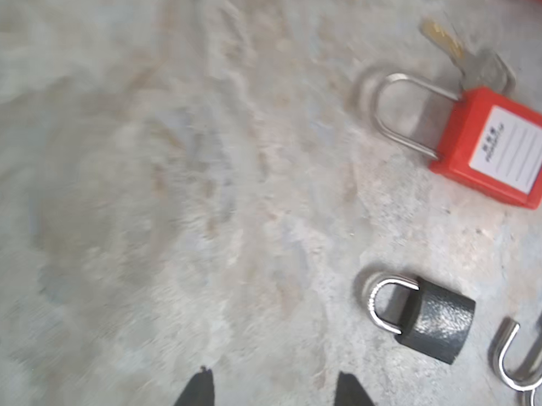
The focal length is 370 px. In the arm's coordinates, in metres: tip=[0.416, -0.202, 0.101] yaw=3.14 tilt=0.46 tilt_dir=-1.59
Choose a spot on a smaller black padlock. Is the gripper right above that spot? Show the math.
Smaller black padlock: at (431, 329)
Where the gripper would land: (267, 285)
Error right in the image ≈ 0.078 m
Error up in the image ≈ -0.017 m
Image right, in the arm's axes = (cos(yaw), sin(yaw)) = (cos(3.14), sin(3.14)) = (-1.000, 0.002)
Image up, in the arm's axes = (-sin(yaw), cos(yaw)) = (-0.002, -1.000)
Move = error right × image right + error up × image up = 0.078 × (-1.000, 0.002) + (-0.017) × (-0.002, -1.000) = (-0.078, 0.017) m
New position = tip + move = (0.416, -0.202) + (-0.078, 0.017) = (0.338, -0.185) m
Length of the move = √((-0.078)² + 0.017²) = 0.080 m
Lined up (within 0.02 m)? 0.080 ≥ 0.02, so no
